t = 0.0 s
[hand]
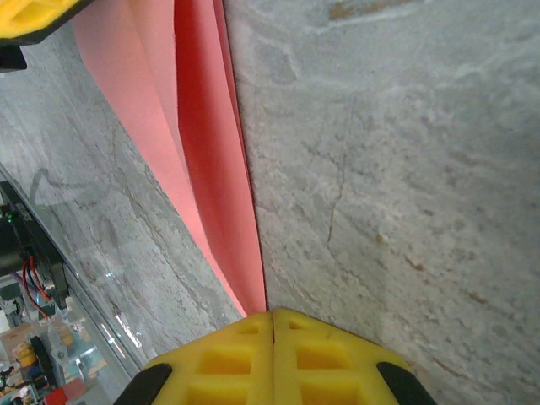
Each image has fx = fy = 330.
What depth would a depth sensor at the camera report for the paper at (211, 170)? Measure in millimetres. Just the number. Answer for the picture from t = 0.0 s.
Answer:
90
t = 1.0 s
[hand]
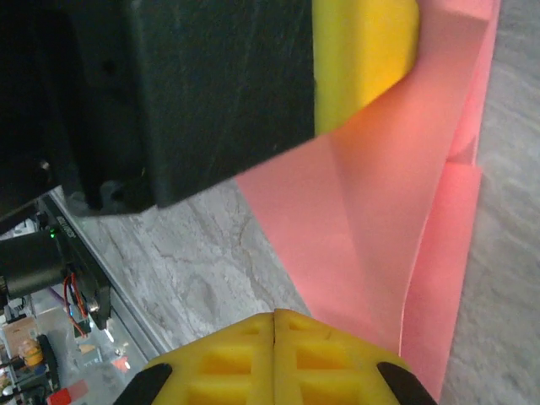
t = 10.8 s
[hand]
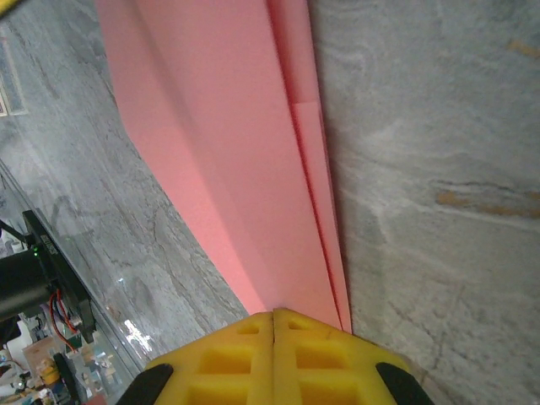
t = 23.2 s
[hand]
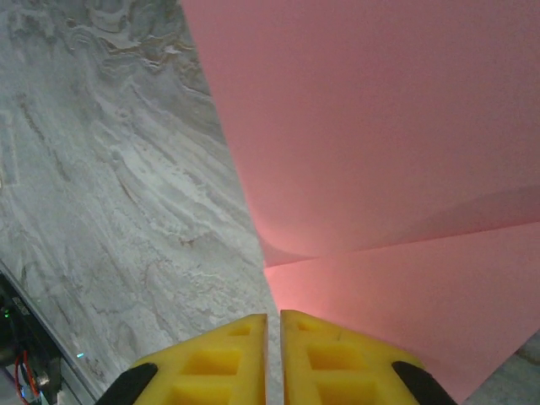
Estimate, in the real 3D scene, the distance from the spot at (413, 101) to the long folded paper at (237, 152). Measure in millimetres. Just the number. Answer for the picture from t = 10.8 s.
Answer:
45
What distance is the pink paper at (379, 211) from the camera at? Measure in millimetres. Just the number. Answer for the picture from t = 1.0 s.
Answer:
100
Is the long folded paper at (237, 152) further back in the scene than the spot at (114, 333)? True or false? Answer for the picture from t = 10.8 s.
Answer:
False
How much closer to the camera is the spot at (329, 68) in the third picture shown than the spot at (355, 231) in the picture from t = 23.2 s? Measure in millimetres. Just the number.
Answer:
46
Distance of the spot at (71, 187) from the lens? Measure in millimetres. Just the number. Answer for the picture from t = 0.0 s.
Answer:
213
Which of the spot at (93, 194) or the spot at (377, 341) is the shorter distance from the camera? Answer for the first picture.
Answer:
spot at (377, 341)
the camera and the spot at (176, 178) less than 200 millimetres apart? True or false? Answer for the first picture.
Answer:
True
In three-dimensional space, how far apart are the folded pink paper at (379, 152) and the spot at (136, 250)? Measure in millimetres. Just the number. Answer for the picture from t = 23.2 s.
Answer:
157
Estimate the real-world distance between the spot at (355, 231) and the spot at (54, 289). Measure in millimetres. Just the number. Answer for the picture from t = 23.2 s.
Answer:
320
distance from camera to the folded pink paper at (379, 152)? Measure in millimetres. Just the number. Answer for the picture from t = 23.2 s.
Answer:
98
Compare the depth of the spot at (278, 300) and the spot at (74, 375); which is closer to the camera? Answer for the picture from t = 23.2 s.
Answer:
spot at (278, 300)
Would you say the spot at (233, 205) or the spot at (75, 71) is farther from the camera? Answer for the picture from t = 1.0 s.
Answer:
spot at (233, 205)
